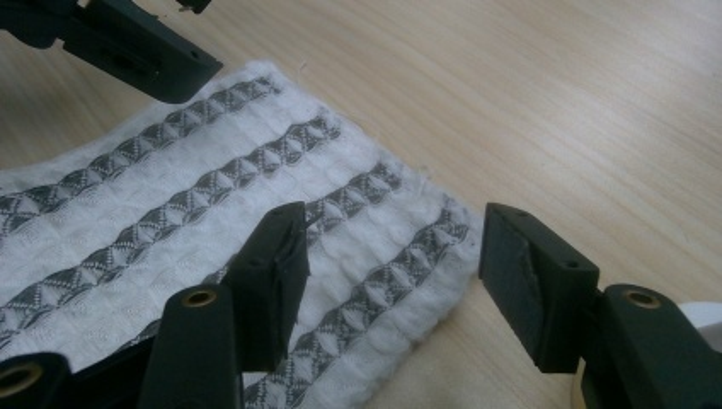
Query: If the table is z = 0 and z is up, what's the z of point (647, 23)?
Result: 0.0 cm
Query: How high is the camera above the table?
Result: 12.3 cm
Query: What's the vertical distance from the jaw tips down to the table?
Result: 2.4 cm
